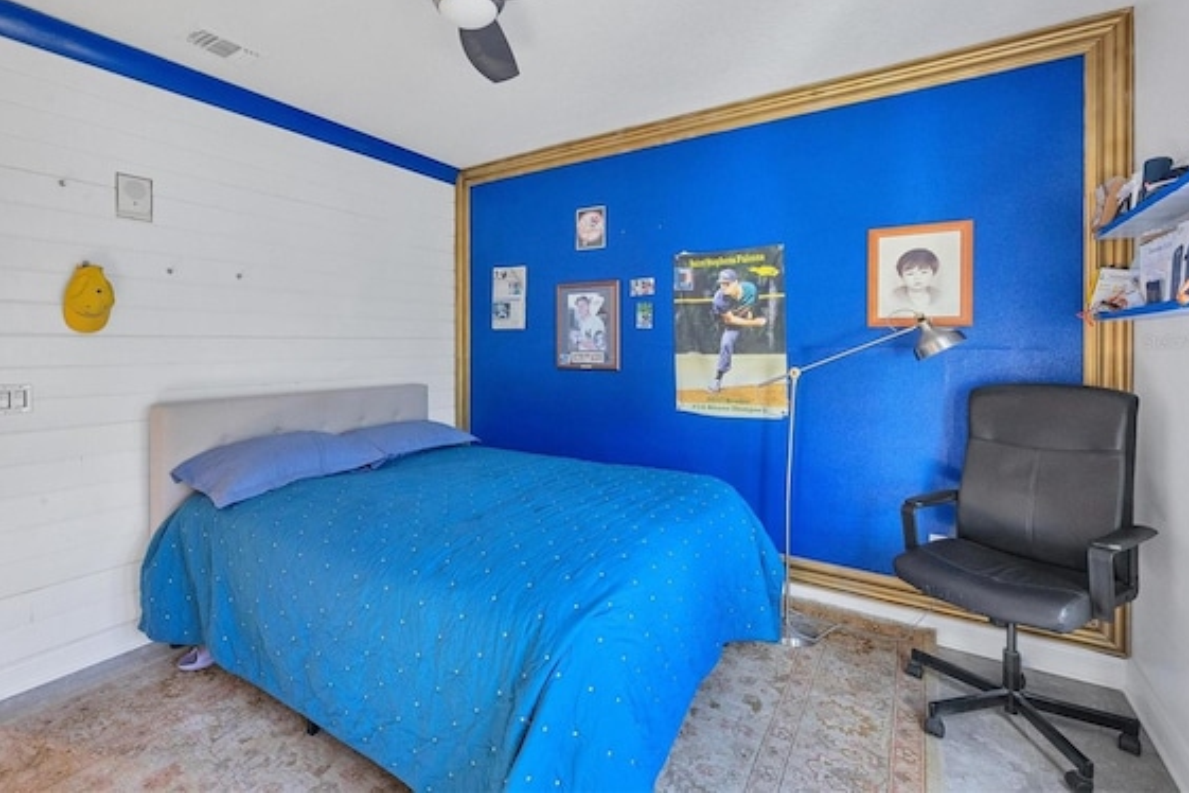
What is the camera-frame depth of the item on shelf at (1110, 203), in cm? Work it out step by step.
Edges: (1113, 176), (1098, 229)
Actual size parallel to the image plane ≈ 20.6 cm
Size in the image = √((1113 − 1098)² + (229 − 176)²) = 55 px
Focal length ≈ 570 px
Depth = focal length × actual size / size in the image = 570 × 20.6 / 55 = 213.5 cm
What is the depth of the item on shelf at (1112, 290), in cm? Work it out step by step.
Edges: (1090, 297), (1143, 297)
Actual size parallel to the image plane ≈ 19.1 cm
Size in the image = 1143 − 1090 = 53 px
Depth = focal length × actual size / size in the image = 570 × 19.1 / 53 = 205.4 cm
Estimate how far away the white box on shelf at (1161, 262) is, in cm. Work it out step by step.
Edges: (1161, 232), (1151, 304)
Actual size parallel to the image plane ≈ 22.2 cm
Size in the image = √((1161 − 1151)² + (304 − 232)²) = 73 px
Depth = focal length × actual size / size in the image = 570 × 22.2 / 73 = 173.3 cm
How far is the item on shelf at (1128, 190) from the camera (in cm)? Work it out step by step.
Edges: (1136, 172), (1125, 211)
Actual size parallel to the image plane ≈ 13.6 cm
Size in the image = √((1136 − 1125)² + (211 − 172)²) = 41 px
Depth = focal length × actual size / size in the image = 570 × 13.6 / 41 = 189.1 cm
